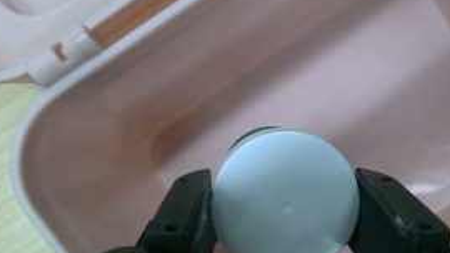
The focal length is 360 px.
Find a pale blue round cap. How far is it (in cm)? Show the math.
Position in the image: (287, 202)
Opposite edges: (212, 202), (359, 202)
Size in pixels = 359 - 212 = 147 px
Real size ≈ 3.9 cm
Depth = focal length × real size / size in pixels = 360 × 3.9 / 147 = 9.6 cm
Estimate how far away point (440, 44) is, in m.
0.23
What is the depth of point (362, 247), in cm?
9.6
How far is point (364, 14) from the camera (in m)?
0.22
